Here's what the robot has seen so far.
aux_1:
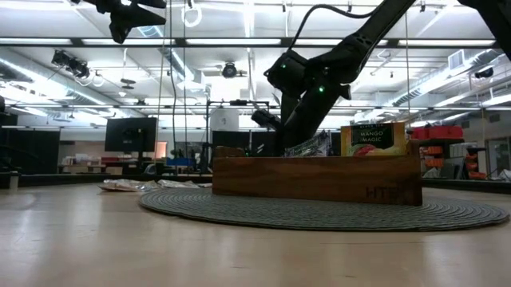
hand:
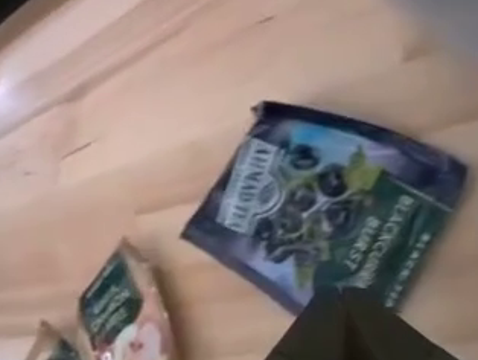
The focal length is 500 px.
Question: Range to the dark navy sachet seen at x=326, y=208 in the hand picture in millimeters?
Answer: 148

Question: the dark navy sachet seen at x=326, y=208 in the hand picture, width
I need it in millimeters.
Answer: 63

